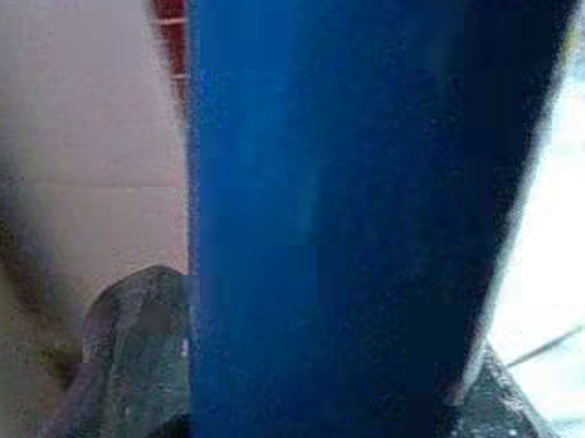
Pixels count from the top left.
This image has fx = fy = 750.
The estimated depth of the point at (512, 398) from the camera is 6.8 cm.
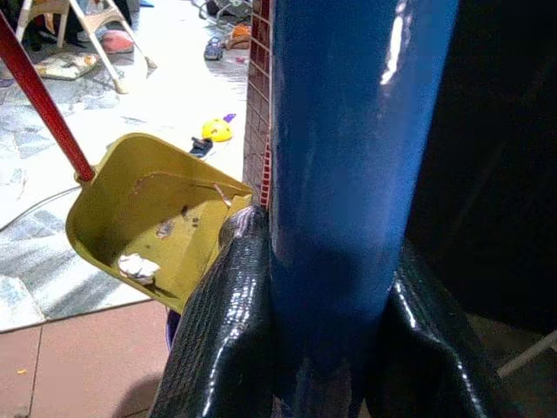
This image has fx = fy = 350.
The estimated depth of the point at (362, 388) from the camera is 6.8 cm.
